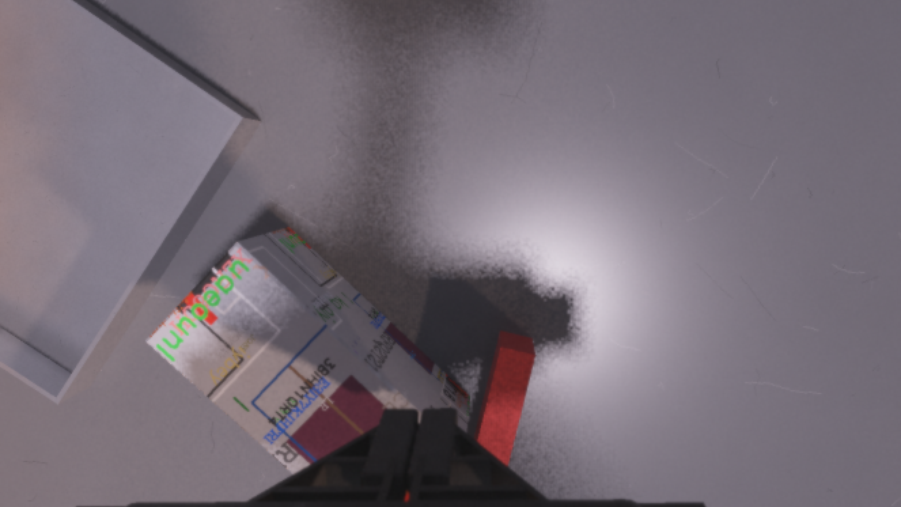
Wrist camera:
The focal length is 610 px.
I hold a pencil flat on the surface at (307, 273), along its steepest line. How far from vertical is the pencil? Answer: 0 deg
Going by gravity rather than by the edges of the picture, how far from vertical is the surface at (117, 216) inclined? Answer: 90 deg
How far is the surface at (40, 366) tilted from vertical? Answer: 0 deg
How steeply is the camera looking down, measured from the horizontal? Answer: 81 deg
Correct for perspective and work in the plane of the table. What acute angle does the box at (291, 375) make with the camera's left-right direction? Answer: 44 deg
